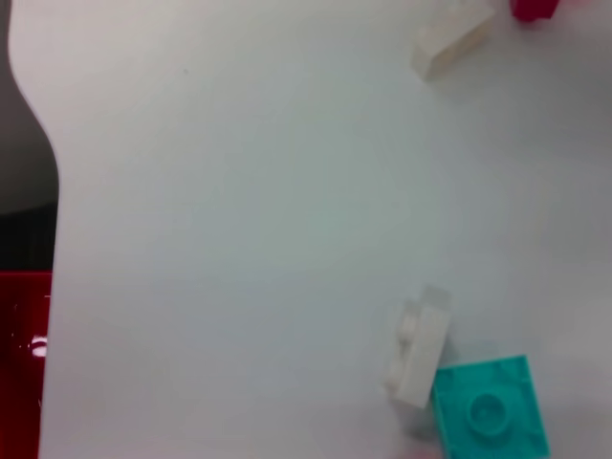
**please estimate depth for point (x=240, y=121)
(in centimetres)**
21.7 centimetres

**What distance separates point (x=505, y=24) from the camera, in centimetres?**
22.9 centimetres

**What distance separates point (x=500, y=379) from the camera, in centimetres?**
18.7 centimetres

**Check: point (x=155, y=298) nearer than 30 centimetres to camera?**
Yes

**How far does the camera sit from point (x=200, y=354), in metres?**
0.196 metres

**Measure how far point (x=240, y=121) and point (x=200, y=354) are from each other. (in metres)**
0.086 metres

